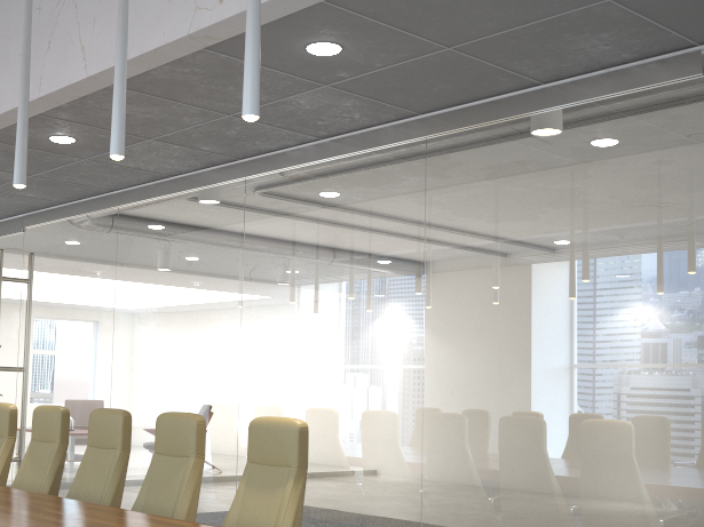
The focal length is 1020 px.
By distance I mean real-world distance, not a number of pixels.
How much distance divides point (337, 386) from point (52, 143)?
9.97 ft

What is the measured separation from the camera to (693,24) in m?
5.48

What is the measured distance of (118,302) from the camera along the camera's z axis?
9.82 meters

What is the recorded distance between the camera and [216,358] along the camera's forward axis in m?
8.62

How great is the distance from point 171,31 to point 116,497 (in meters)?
2.88

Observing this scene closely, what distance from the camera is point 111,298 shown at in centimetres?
992

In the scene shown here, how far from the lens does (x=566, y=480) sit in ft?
20.1

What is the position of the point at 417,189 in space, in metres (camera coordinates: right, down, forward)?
(0.45, -0.52, 7.21)

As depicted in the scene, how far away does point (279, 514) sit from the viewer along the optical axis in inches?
205

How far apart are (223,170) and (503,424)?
11.8ft

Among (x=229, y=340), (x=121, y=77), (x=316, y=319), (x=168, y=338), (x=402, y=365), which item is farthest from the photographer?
(x=168, y=338)

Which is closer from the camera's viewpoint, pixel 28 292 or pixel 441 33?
pixel 441 33

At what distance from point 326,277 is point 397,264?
728 mm

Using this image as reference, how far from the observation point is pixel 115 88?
4807 mm

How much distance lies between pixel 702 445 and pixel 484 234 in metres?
1.94

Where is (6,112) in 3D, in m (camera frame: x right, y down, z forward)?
(-2.48, -1.09, 7.16)

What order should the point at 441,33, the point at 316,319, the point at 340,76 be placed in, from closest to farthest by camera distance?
the point at 441,33, the point at 340,76, the point at 316,319

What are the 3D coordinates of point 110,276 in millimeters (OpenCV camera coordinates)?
(-2408, 124, 9979)

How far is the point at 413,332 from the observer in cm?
708

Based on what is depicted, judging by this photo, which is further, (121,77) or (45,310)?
(45,310)

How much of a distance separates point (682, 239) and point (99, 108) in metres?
3.95

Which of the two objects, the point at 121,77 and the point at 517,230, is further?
the point at 517,230

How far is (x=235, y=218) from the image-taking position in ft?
28.3
